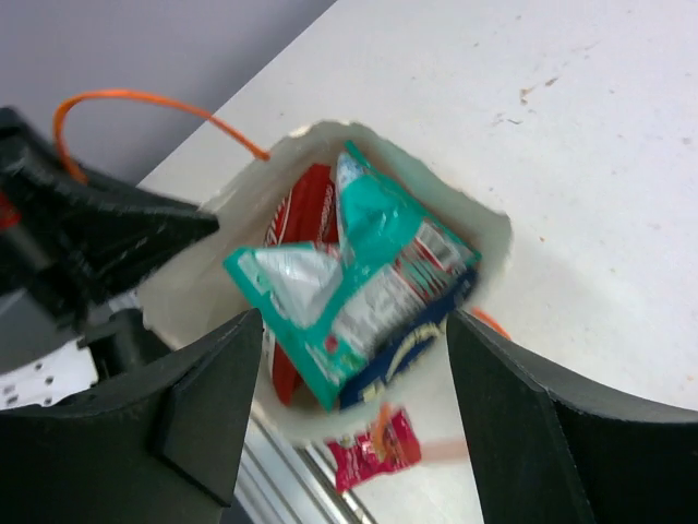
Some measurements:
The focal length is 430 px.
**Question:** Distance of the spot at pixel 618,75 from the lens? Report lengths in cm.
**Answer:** 50cm

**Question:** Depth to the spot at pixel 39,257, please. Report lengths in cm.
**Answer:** 19cm

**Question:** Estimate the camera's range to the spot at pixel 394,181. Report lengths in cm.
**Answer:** 30cm

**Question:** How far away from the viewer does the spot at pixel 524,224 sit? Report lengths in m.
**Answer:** 0.49m

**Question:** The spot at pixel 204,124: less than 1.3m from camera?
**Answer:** yes

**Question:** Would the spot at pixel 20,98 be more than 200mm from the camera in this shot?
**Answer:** yes

